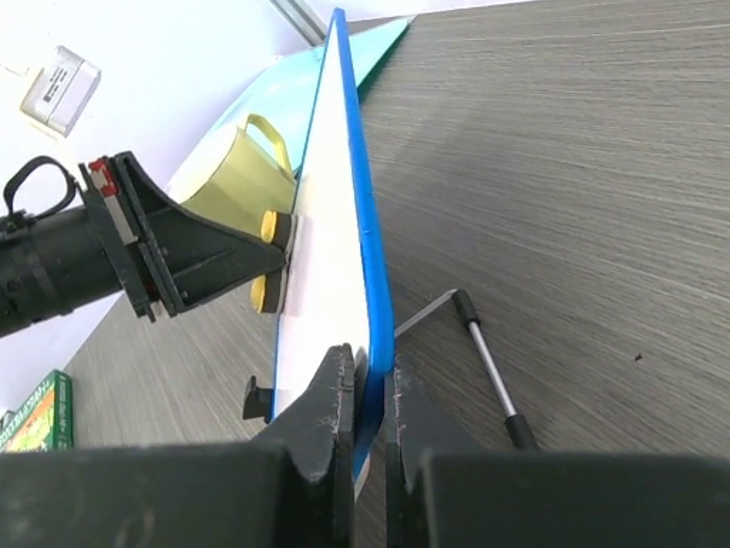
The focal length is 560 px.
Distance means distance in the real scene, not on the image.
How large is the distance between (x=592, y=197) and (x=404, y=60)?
329 mm

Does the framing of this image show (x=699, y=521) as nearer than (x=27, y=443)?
Yes

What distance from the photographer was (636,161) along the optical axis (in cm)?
30.8

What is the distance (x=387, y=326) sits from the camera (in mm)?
139

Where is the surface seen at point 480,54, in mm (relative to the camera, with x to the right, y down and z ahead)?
(100, -189, 485)

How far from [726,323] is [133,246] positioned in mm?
306

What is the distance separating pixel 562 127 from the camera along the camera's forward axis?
0.36 metres

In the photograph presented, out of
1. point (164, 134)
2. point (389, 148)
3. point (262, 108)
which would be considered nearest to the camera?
point (389, 148)

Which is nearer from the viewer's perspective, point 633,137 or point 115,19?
point 633,137

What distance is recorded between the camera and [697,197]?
27.0 centimetres

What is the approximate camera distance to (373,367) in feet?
0.43

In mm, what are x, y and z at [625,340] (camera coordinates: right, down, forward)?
(122, 31, 254)

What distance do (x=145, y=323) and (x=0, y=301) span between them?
1.197ft

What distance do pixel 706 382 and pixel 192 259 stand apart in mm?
284

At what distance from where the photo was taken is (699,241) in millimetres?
256

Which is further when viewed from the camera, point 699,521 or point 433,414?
point 433,414

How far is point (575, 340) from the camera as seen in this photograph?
0.892ft

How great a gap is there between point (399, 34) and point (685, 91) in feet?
1.19

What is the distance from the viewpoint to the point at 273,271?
0.38 m

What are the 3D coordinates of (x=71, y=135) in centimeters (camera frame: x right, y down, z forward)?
(-38.5, -18.1, 74.9)

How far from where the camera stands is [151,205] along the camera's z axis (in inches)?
13.02

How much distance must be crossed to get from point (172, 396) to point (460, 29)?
0.44 metres

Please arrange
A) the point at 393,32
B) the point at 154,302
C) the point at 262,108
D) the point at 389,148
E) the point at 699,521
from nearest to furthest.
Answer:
the point at 699,521 < the point at 154,302 < the point at 389,148 < the point at 393,32 < the point at 262,108
